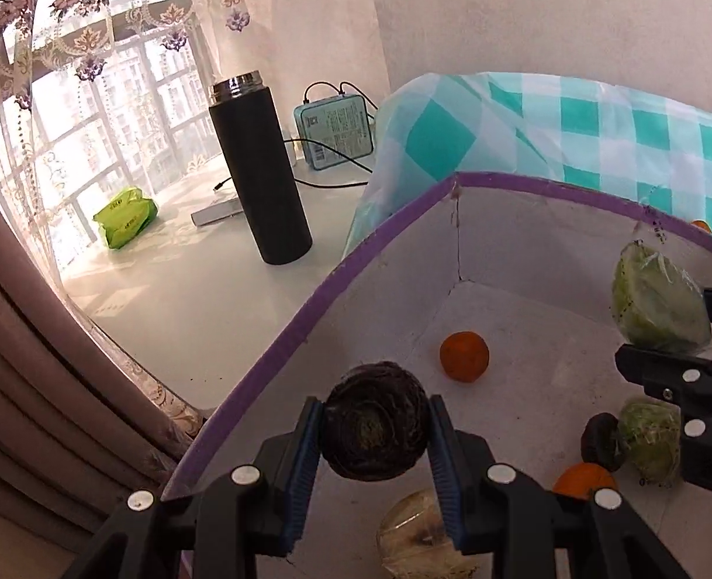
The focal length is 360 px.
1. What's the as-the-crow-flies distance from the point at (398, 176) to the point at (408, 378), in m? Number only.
0.194
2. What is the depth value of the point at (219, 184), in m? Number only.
0.705
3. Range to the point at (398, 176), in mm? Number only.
267
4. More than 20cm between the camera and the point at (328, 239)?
yep
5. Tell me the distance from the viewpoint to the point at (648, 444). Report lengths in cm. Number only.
15.0
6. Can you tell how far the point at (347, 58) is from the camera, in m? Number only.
0.704
